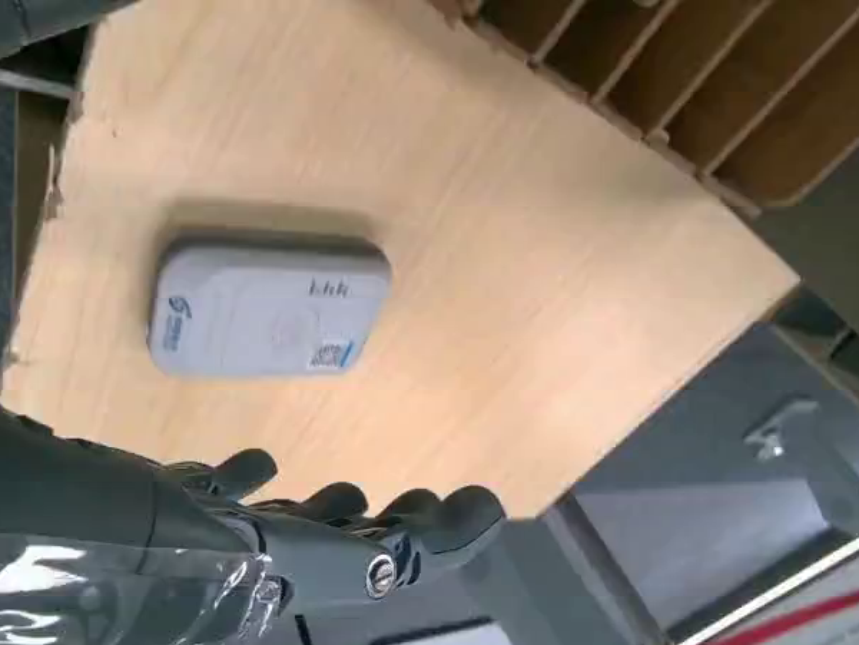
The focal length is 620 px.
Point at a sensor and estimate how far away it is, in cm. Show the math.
Pixel: (268, 307)
Endpoints: (152, 300), (380, 310)
Size in the image = √((380 − 152)² + (310 − 300)²) = 228 px
Actual size ≈ 12.6 cm
Depth = focal length × actual size ÷ size in the image = 620 × 12.6 ÷ 228 = 34.3 cm
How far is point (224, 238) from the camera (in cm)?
31.2
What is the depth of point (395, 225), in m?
0.35
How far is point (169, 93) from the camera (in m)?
0.26
